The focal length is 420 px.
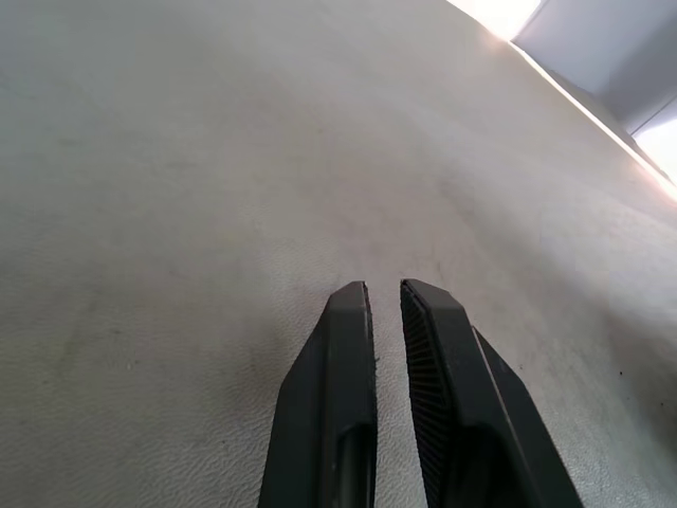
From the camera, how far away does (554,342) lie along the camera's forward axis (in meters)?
0.168

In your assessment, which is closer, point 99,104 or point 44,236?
point 44,236

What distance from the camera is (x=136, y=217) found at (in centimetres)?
10.9

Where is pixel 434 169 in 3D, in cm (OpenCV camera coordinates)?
(4.8, -4.5, 21.3)

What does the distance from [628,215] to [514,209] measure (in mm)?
187

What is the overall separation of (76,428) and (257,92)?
0.141m

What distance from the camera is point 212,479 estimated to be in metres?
0.080

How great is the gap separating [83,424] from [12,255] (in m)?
0.042

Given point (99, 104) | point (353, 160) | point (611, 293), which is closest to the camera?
point (99, 104)

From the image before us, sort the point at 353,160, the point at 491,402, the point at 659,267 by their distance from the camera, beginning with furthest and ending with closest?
the point at 659,267, the point at 353,160, the point at 491,402

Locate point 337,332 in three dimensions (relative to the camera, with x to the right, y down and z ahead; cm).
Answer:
(-0.1, 1.4, 7.6)

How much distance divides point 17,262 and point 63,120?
0.050m

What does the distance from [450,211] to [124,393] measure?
0.154 m

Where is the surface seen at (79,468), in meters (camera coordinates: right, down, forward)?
(-0.046, 0.038, 0.073)

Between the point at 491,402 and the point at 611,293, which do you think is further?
the point at 611,293

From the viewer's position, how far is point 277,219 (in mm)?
133

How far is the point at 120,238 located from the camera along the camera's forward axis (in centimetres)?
10.3

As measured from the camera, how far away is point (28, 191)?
0.327 feet

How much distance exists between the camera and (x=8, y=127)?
0.353 ft

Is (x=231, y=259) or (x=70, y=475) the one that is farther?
(x=231, y=259)

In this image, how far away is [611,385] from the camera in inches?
6.68

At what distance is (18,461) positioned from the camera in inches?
2.75
